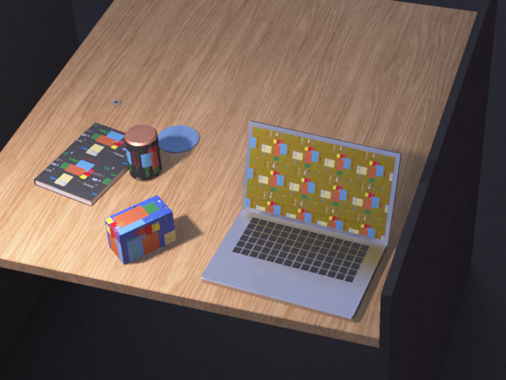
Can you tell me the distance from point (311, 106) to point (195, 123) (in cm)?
28.2

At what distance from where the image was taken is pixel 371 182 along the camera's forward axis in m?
2.476

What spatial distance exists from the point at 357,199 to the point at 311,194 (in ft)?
0.336

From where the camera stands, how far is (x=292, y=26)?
3156 mm

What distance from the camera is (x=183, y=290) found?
2458mm

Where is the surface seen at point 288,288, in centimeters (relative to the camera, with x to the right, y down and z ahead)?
(7.1, 19.8, 243.0)

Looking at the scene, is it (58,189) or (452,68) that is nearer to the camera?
(58,189)

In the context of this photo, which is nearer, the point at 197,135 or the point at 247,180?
the point at 247,180

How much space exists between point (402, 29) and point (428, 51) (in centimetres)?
11.5

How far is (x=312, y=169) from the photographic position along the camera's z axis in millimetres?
2517

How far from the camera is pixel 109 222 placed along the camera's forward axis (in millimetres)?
2498

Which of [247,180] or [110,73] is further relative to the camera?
[110,73]

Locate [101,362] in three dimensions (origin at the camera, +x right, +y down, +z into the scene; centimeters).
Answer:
(-44.2, 50.2, 352.9)

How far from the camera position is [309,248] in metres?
2.513

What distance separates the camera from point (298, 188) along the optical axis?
254.5 centimetres

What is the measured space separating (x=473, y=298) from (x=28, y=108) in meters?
1.437

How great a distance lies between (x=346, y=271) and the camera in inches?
96.69
